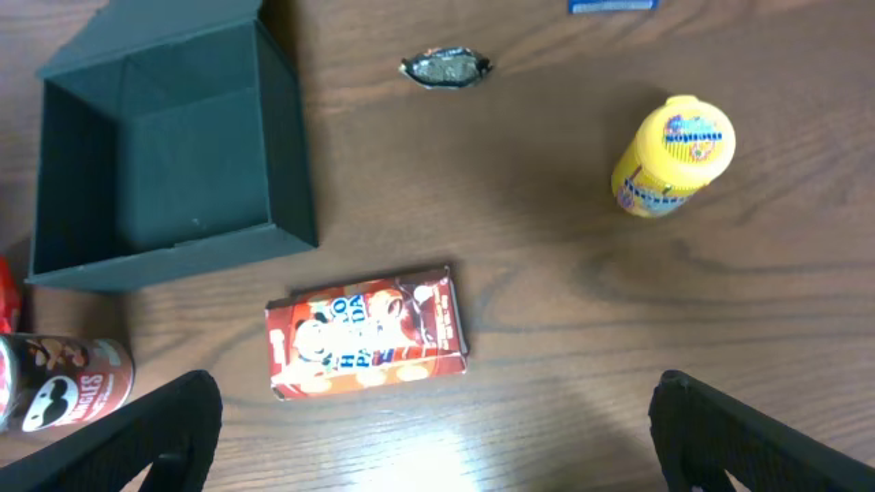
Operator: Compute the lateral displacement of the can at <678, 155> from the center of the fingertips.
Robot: 0.150 metres right
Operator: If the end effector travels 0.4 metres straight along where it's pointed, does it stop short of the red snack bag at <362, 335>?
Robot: no
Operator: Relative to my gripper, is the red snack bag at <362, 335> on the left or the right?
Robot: left
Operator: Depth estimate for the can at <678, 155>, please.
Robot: 0.271 metres
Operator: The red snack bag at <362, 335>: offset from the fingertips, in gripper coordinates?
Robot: 0.052 metres left; 0.120 metres down; 0.190 metres forward
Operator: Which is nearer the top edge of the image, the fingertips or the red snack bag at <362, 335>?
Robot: the red snack bag at <362, 335>
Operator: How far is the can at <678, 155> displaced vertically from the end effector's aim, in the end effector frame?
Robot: 0.008 metres up
